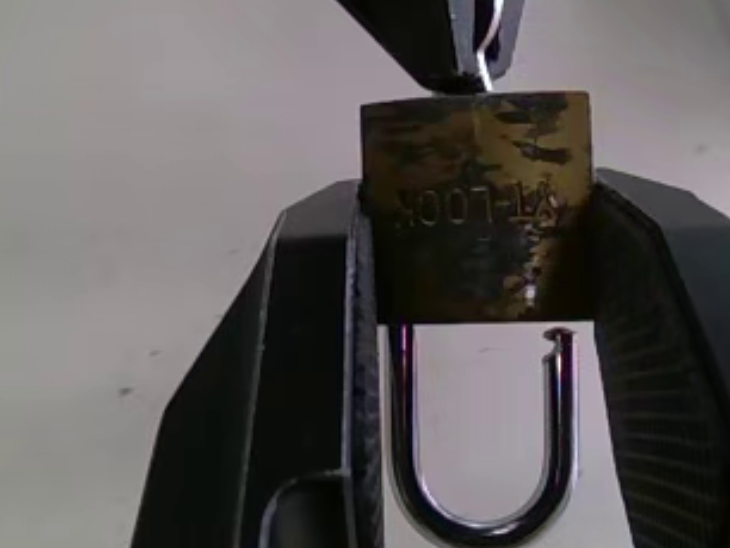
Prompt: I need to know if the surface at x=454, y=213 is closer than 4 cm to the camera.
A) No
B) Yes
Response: A) No

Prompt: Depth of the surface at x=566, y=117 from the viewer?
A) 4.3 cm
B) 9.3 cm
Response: B) 9.3 cm

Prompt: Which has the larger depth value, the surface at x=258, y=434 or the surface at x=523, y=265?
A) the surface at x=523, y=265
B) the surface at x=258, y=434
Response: A) the surface at x=523, y=265

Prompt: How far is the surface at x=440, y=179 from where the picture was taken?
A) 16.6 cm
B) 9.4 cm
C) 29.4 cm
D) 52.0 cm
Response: B) 9.4 cm

